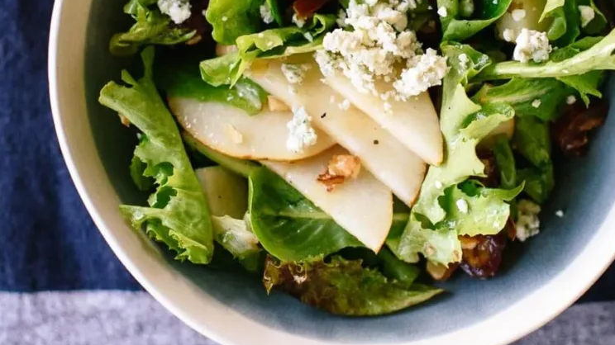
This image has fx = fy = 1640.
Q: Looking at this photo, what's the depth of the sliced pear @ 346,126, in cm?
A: 47.0
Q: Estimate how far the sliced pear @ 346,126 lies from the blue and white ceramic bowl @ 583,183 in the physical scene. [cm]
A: 7.4
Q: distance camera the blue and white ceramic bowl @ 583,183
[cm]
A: 48.5
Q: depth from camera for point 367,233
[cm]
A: 46.9
